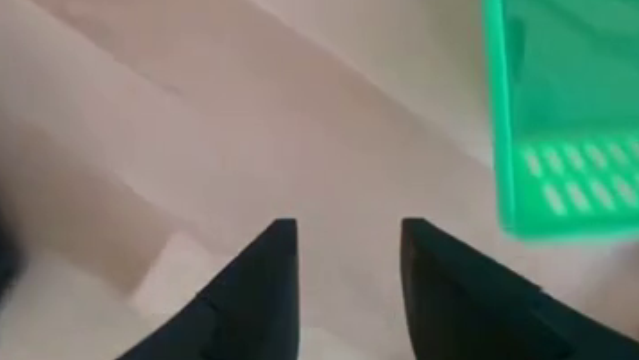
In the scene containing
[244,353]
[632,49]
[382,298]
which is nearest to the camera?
[244,353]

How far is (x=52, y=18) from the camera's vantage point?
0.22 meters

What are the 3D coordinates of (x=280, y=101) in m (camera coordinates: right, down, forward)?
(-0.016, -0.031, 0.225)

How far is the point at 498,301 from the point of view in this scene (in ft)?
0.23

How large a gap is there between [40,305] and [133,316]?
1.79 inches

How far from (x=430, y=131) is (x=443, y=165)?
0.01 m

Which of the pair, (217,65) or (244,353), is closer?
(244,353)

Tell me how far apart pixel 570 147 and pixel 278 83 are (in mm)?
113

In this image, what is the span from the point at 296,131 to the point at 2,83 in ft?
0.41

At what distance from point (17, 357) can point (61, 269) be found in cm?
5.8

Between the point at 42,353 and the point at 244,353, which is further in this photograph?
the point at 42,353

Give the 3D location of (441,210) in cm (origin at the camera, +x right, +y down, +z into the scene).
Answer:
(4.8, 1.2, 23.4)

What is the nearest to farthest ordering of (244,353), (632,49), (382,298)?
(244,353) < (632,49) < (382,298)

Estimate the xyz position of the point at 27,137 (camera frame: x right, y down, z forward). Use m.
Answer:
(-0.125, -0.018, 0.240)

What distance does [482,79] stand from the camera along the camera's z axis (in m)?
0.21

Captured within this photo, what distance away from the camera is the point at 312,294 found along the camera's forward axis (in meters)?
0.25

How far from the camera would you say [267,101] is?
0.739ft

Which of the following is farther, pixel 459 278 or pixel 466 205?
pixel 466 205

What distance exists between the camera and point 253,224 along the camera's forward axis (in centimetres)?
24.4

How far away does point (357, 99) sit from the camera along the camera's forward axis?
8.73 inches

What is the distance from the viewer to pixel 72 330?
0.27 meters

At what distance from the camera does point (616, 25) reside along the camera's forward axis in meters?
0.21

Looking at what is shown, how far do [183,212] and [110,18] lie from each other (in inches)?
3.32
